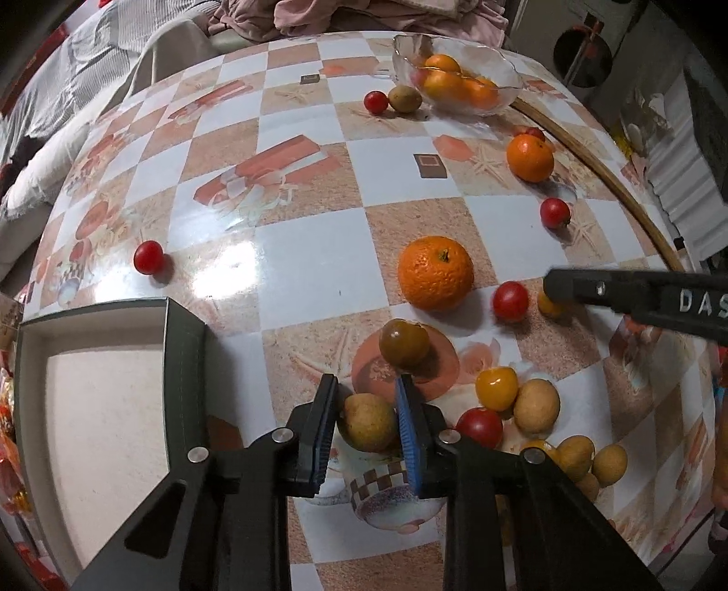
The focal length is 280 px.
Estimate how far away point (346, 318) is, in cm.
13.8
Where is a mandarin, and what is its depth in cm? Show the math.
Pixel: (436, 276)
Endpoints: (397, 273), (473, 273)
Size in the image = 473 - 397 = 76 px
Actual size: about 3.4 cm
Distance = focal length * actual size / size in the image = 280 * 3.4 / 76 = 12.5 cm
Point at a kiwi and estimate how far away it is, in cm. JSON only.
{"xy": [577, 448], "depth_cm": 9.9}
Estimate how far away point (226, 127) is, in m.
0.184
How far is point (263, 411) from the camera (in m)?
0.122
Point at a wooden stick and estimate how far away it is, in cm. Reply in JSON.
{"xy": [577, 148], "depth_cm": 18.6}
